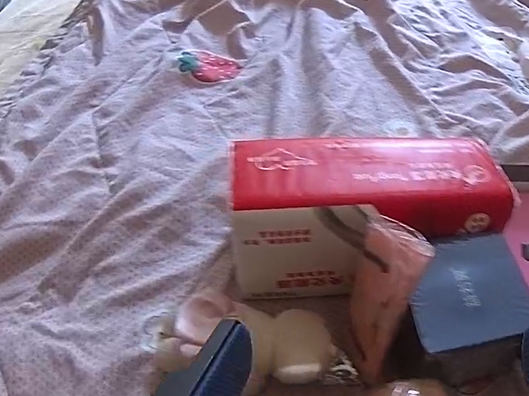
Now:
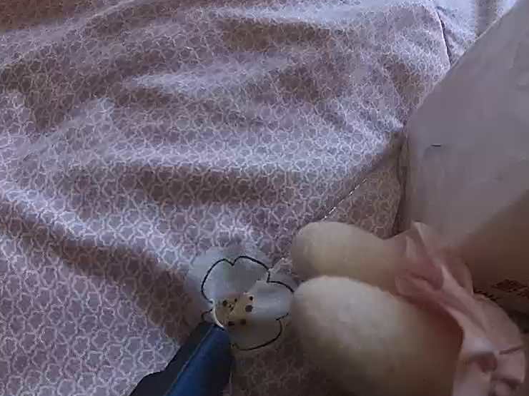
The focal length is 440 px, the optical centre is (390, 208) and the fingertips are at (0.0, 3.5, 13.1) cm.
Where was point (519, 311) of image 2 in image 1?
[309, 296]
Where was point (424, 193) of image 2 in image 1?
[235, 259]
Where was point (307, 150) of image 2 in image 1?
[180, 262]
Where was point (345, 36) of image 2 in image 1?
[180, 201]
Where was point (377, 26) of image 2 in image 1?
[195, 186]
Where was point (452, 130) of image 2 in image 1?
[230, 224]
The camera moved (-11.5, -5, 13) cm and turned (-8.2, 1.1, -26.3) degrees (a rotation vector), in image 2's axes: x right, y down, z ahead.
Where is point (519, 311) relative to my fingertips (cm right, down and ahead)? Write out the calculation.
In image 1: (309, 296)
Lens distortion: small
Corrected for the turn = (309, 296) rotated by (8.2, -1.1, 26.3) degrees = (285, 188)
Disparity in x = 285 − 519 = -234 px
Pixels from centre = 285 − 390 = -105 px
Depth = (focal length × move right − pixels from centre × move ahead) / disparity = (440 × (-11.5) − (-105) × 13) / (-234) = (-5060 − (-1365)) / (-234) = -3695 / (-234) = 15.8 cm
Right of the camera ≈ 4.9 cm
Down from the camera ≈ 3.9 cm
Offset = (right, down, depth) − fingertips = (4.9, 3.9, 15.8) − (0.0, 3.5, 13.1) = (4.9, 0.4, 2.7) cm
Between the fingers? no
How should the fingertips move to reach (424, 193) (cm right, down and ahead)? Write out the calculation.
In image 1: (235, 259)
Lens distortion: too large to triangulate
Estimated depth ≈ 14.3 cm
Right of the camera = (x − centre x) × depth / focal length = (424 − 390) × 14.3 / 440 = 1.1 cm
Down from the camera = (y − centre y) × depth / focal length = (193 − 208) × 14.3 / 440 = -0.5 cm
Offset = (right, down, depth) − fingertips = (1.1, -0.5, 14.3) − (0.0, 3.5, 13.1) = (1.1, -4.0, 1.2) cm
Between the fingers? no
